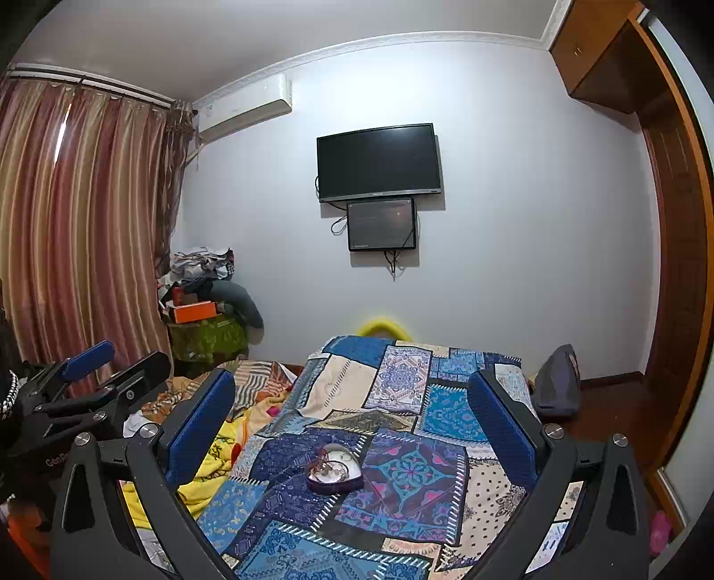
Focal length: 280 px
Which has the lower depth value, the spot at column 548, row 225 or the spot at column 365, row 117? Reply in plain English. The spot at column 548, row 225, it seems.
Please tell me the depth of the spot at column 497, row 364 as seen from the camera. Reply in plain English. That's 0.84m.
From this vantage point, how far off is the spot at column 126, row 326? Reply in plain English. 1.44m from the camera.
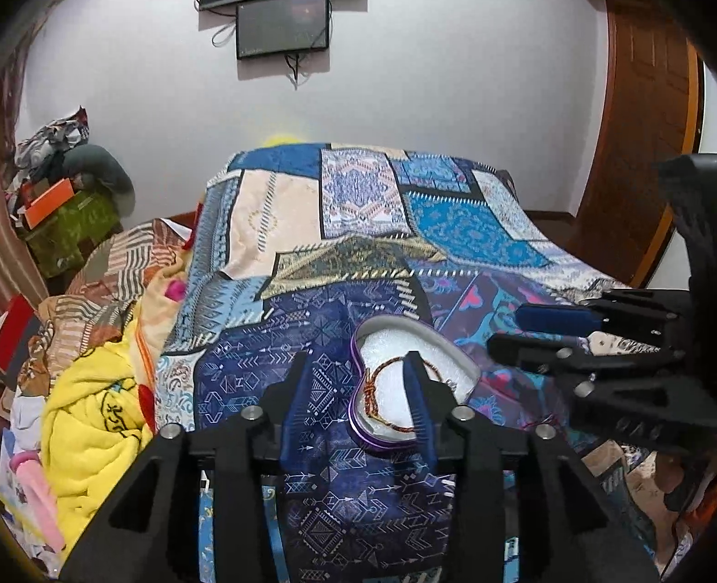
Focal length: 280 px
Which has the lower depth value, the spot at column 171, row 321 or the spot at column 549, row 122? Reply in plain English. The spot at column 171, row 321, it seems.
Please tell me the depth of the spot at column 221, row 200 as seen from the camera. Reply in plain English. That's 0.47m.
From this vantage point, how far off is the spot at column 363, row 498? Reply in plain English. 0.15m from the camera.
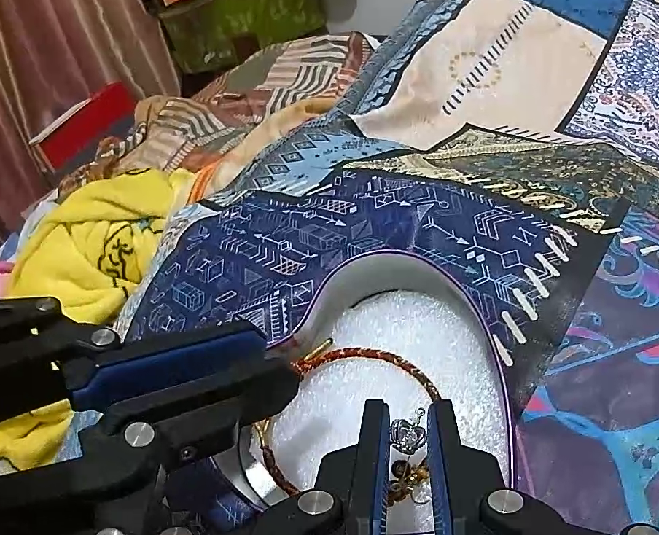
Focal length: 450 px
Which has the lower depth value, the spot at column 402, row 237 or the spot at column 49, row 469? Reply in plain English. The spot at column 49, row 469, it seems.
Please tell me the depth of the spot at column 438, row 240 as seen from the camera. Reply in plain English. That's 0.19m.
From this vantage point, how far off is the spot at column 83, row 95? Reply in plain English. 1.47m from the camera.
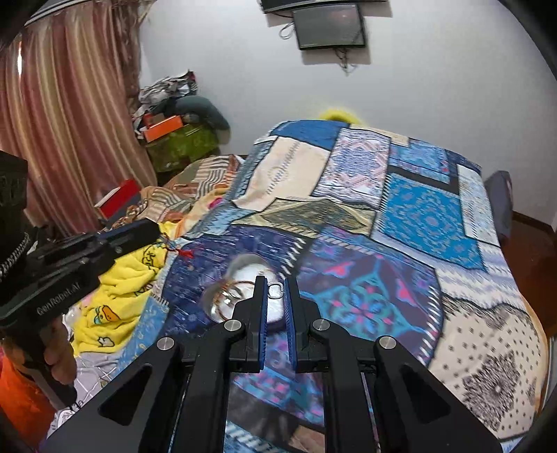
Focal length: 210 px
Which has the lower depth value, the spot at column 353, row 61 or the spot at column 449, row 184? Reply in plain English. The spot at column 449, row 184, it seems.
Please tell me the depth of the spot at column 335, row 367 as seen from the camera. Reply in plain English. That's 0.06m.
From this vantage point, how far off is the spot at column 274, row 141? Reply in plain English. 0.62m from the camera.
